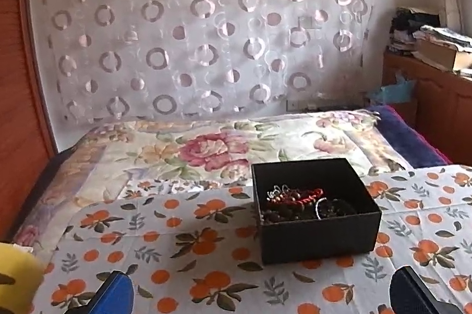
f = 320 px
1. Robot gripper fingers open to 7.3 cm: is the black box @ column 348, row 235 too wide to fit between them? True or false?
True
2. Which direction must the black box @ column 348, row 235 be moved, horizontally, to be centred in the photograph?
left
